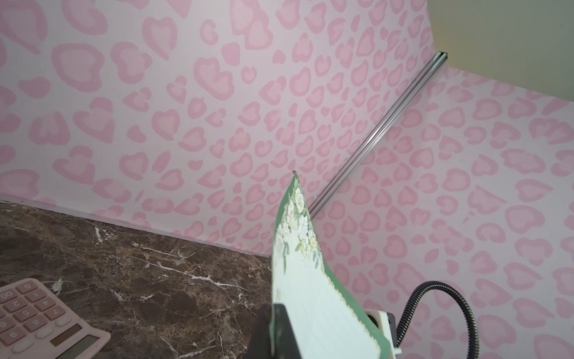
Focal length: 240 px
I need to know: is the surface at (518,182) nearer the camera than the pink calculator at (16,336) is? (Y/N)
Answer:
N
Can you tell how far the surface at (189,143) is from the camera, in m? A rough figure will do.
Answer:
Close to 0.54 m.
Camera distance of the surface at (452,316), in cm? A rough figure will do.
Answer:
The depth is 66 cm.
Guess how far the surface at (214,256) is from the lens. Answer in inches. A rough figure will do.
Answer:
It's about 26 in away.
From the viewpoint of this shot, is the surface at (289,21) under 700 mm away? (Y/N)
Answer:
Y
